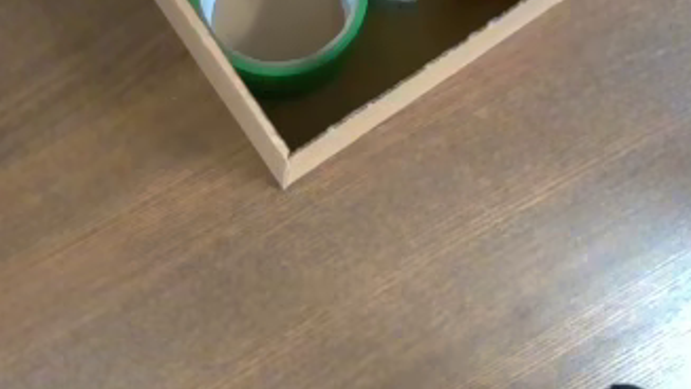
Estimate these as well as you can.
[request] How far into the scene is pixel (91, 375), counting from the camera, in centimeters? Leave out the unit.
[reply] 35.8
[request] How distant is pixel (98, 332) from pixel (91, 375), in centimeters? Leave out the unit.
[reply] 2.3
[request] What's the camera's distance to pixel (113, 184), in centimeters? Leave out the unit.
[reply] 36.9
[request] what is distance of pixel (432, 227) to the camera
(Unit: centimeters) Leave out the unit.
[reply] 38.4
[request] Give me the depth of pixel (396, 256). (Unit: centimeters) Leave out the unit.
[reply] 38.0
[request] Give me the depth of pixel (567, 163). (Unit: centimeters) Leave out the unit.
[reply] 39.4
